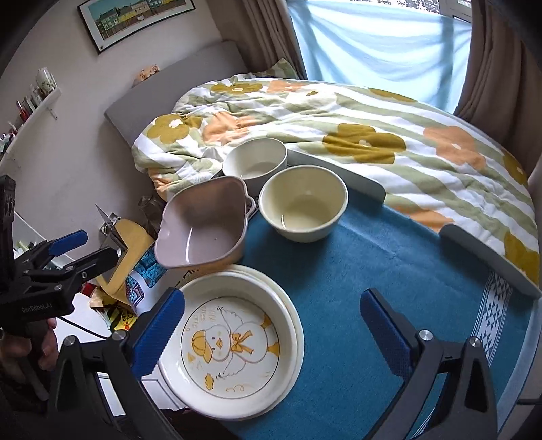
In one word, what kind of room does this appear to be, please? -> Bedroom
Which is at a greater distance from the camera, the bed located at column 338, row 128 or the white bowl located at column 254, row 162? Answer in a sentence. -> When the bed located at column 338, row 128 and the white bowl located at column 254, row 162 are compared by camera distance, the farther is the bed.
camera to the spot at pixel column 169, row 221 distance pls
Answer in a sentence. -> The spot at pixel column 169, row 221 is at a depth of 33 cm.
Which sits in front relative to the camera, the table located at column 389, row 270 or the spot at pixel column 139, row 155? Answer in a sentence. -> Of the table located at column 389, row 270 and the spot at pixel column 139, row 155, nearest the camera position is the table located at column 389, row 270.
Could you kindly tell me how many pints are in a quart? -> Two pints
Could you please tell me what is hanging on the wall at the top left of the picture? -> It is a framed picture.
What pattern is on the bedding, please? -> Large flowers and leaves
